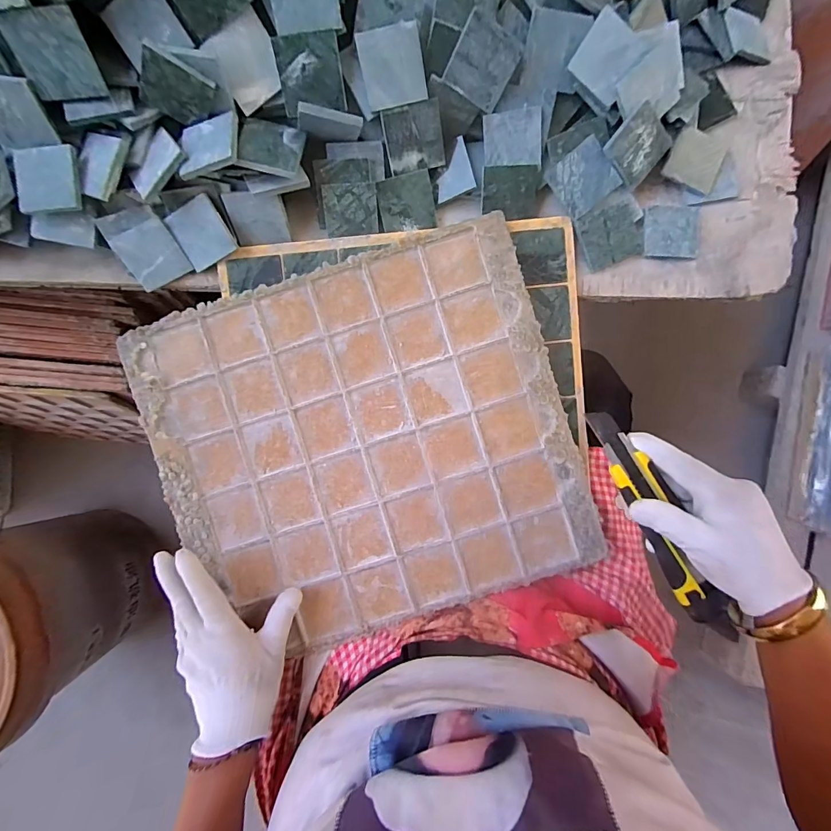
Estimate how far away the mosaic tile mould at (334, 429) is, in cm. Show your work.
Opposite edges: (176, 533), (582, 403)
Physical span: about 38.0 cm
Span in the image = sqrt((582 - 176)^2 + (533 - 403)^2) = 426 px
Focal length: about 410 px
Distance = focal length * physical span / span in the image = 410 * 38.0 / 426 = 36.6 cm
